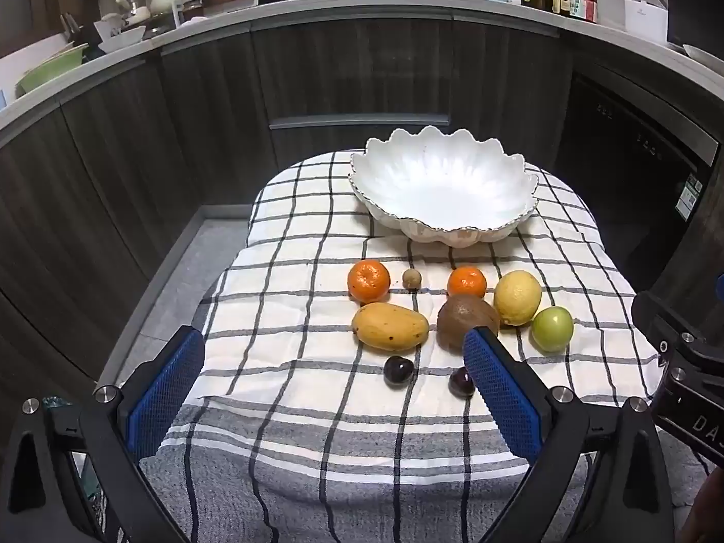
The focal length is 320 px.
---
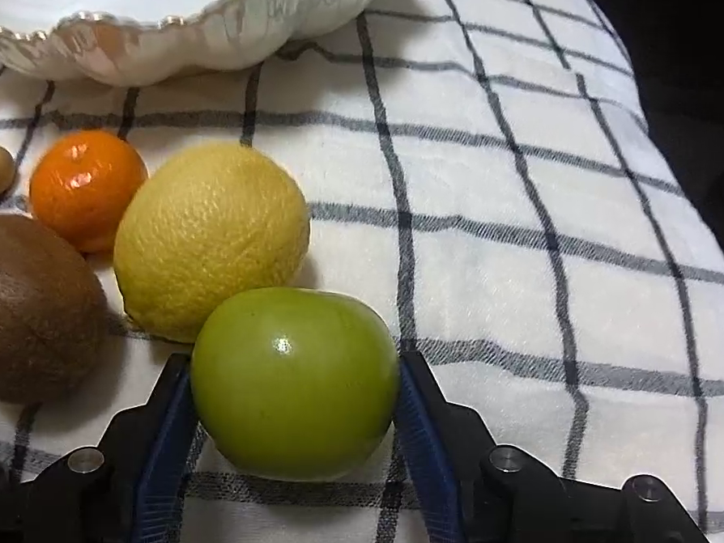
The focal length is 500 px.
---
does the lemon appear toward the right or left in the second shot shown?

Left.

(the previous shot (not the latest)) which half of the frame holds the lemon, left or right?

Right.

